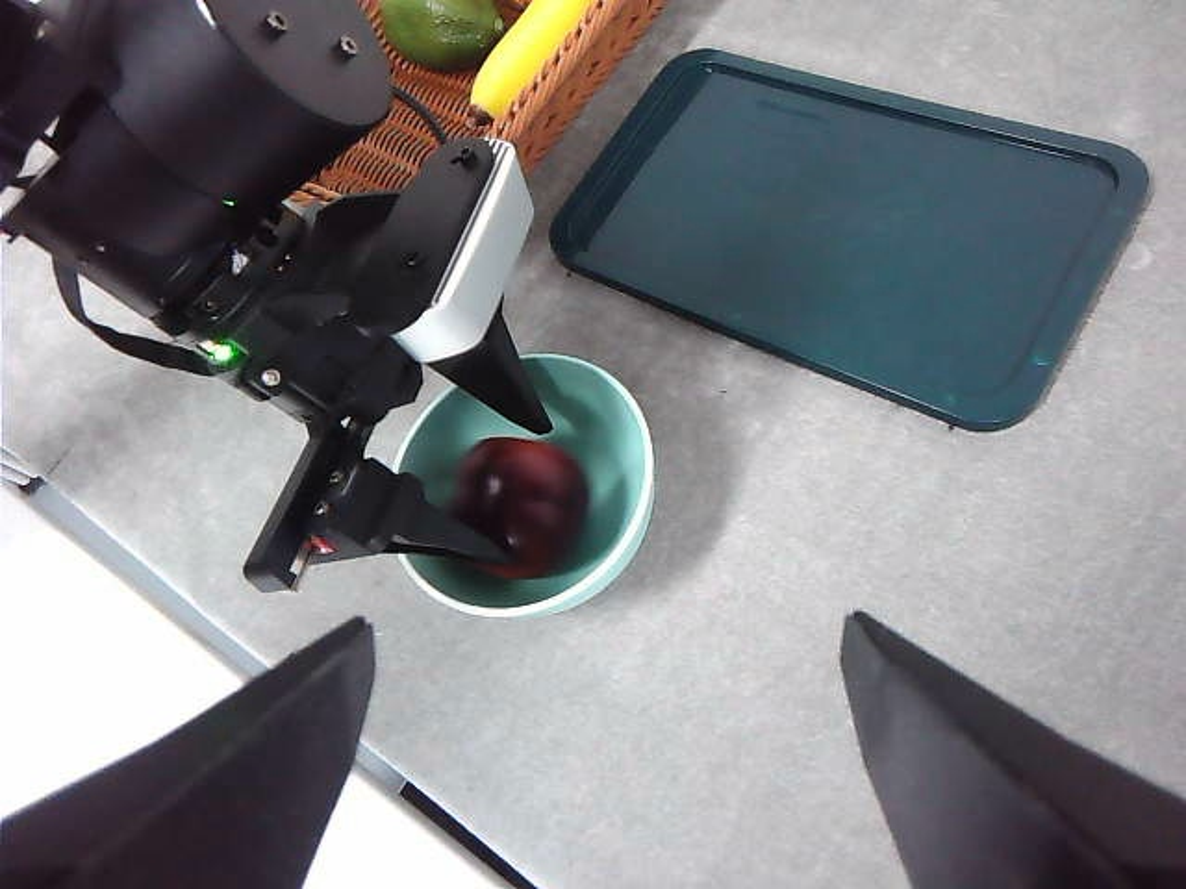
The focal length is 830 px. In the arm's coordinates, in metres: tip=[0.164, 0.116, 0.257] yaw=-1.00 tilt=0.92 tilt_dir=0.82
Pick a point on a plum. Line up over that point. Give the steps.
Plum: at (525, 502)
Where the gripper would land: (794, 811)
Gap right in the picture ≈ -0.090 m
Gap up in the picture ≈ 0.112 m
Picture right, in the arm's axes = (cos(yaw), sin(yaw)) = (cos(-1.00), sin(-1.00)) = (0.540, -0.841)
Picture up, in the arm's axes = (-sin(yaw), cos(yaw)) = (0.841, 0.540)
Move = gap right · picture right + gap up · picture up = -0.090 · (0.540, -0.841) + 0.112 · (0.841, 0.540) = (0.046, 0.136) m
Target = tip + move = (0.164, 0.116) + (0.046, 0.136) = (0.210, 0.252) m
Distance to move = √(0.046² + 0.136²) = 0.144 m
Lined up to begin with (within 0.02 m)? 0.144 ≥ 0.02, so no
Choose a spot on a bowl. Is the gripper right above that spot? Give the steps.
Bowl: at (623, 447)
Where the gripper would land: (794, 811)
Gap right in the picture ≈ -0.054 m
Gap up in the picture ≈ 0.144 m
Picture right, in the arm's axes = (cos(yaw), sin(yaw)) = (cos(-1.00), sin(-1.00)) = (0.540, -0.841)
Picture up, in the arm's axes = (-sin(yaw), cos(yaw)) = (0.841, 0.540)
Move = gap right · picture right + gap up · picture up = -0.054 · (0.540, -0.841) + 0.144 · (0.841, 0.540) = (0.092, 0.123) m
Target = tip + move = (0.164, 0.116) + (0.092, 0.123) = (0.256, 0.239) m
Distance to move = √(0.092² + 0.123²) = 0.154 m
Lined up (within 0.02 m)? 0.154 ≥ 0.02, so no
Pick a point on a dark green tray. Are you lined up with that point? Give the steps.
Dark green tray: at (853, 225)
Where the gripper would land: (794, 811)
Gap right in the picture ≈ 0.059 m
Gap up in the picture ≈ 0.268 m
Picture right, in the arm's axes = (cos(yaw), sin(yaw)) = (cos(-1.00), sin(-1.00)) = (0.540, -0.841)
Picture up, in the arm's axes = (-sin(yaw), cos(yaw)) = (0.841, 0.540)
Move = gap right · picture right + gap up · picture up = 0.059 · (0.540, -0.841) + 0.268 · (0.841, 0.540) = (0.257, 0.095) m
Target = tip + move = (0.164, 0.116) + (0.257, 0.095) = (0.421, 0.211) m
Distance to move = √(0.257² + 0.095²) = 0.274 m
Lined up (within 0.02 m)? 0.274 ≥ 0.02, so no
